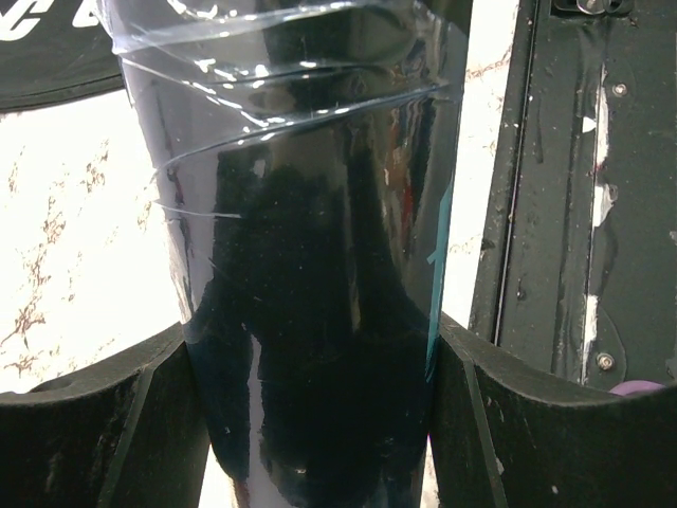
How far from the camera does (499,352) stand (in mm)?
97

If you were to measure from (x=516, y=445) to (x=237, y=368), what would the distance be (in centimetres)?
5.7

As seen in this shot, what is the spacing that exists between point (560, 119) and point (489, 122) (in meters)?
0.06

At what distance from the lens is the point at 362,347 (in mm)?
88

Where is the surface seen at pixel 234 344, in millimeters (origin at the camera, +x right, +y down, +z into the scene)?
(-23, 18, 89)

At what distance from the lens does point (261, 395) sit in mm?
92

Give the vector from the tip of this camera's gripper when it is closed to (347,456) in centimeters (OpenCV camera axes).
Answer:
(0.8, 2.9, -5.0)

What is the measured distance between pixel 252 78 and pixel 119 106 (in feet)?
1.47

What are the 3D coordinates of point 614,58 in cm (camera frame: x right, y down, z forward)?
(25.0, -18.4, 37.5)

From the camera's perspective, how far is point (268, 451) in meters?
0.10

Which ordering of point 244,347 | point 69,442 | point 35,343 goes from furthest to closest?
point 35,343
point 244,347
point 69,442

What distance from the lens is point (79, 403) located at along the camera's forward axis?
0.210ft

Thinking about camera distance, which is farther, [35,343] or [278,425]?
[35,343]

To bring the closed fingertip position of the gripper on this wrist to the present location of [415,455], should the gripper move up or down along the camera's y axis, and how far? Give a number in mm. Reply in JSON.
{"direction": "down", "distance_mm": 34}

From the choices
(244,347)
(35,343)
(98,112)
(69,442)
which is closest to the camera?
(69,442)

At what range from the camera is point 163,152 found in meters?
0.07

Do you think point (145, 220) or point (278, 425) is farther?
point (145, 220)

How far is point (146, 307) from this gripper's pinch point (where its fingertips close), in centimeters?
27.1

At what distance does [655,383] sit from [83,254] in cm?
48.4

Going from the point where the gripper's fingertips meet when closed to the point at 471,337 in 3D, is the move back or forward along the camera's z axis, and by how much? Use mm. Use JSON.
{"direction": "back", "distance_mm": 42}

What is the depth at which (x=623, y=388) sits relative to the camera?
26.1 centimetres

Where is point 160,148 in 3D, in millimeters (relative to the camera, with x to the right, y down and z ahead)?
(-33, -20, 75)

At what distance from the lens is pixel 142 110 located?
0.243 feet

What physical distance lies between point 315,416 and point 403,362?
2.3 cm

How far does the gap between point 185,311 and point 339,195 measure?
0.152 ft

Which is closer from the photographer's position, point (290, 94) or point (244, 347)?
point (290, 94)

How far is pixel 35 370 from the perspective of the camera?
35.8 centimetres
